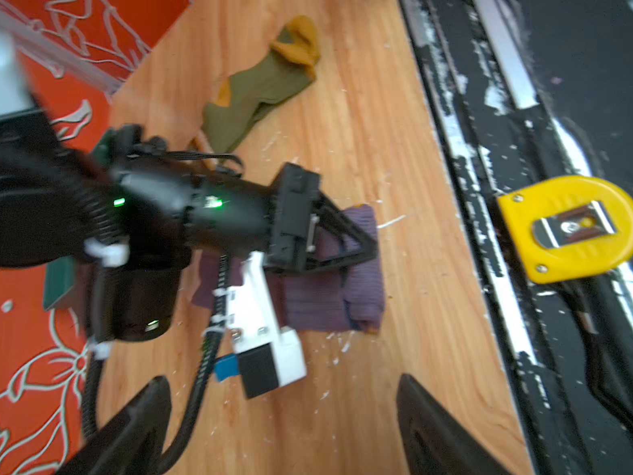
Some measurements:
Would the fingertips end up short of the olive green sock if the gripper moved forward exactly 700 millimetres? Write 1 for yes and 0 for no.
0

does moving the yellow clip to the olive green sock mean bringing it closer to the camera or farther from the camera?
farther

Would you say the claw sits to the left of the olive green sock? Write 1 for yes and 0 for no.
0

